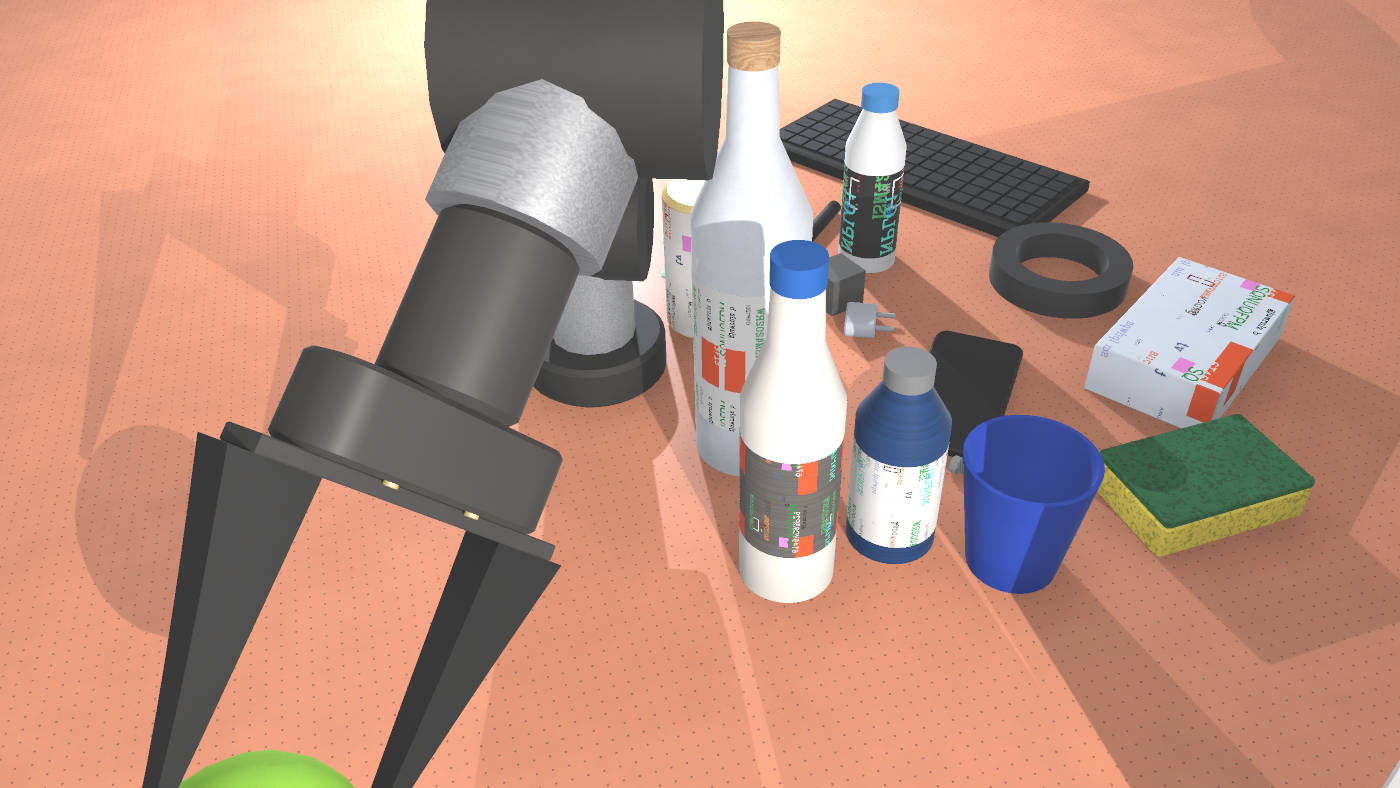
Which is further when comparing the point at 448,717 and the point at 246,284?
the point at 246,284

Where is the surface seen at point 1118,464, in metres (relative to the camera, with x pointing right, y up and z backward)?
(0.275, -0.046, -0.742)

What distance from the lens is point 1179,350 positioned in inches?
32.39

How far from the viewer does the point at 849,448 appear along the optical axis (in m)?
0.808

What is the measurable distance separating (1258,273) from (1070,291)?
0.631ft

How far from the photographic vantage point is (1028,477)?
71.6 cm

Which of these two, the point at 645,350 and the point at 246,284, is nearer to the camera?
the point at 645,350

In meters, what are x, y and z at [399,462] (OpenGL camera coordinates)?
(-0.092, -0.021, -0.347)

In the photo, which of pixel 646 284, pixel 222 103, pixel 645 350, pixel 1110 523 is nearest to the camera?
pixel 1110 523

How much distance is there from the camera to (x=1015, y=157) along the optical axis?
112.3cm

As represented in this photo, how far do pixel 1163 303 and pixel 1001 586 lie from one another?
307 millimetres

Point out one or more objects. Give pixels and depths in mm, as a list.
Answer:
- bottle [873,181]: 932 mm

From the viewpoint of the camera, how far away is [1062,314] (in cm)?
92.7

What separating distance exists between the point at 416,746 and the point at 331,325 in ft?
2.032

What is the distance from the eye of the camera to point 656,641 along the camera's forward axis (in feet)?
2.214

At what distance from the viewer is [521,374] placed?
371 millimetres

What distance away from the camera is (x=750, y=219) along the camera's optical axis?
0.666m

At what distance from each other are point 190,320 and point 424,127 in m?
0.386
